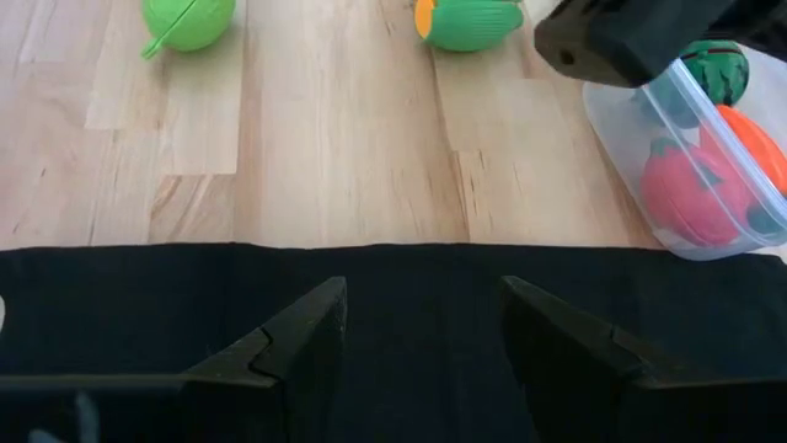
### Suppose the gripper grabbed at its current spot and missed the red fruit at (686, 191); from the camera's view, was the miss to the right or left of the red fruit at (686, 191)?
Left.

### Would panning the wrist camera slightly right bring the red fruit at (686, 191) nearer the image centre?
Yes.

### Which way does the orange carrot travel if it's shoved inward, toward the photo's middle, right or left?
Left.

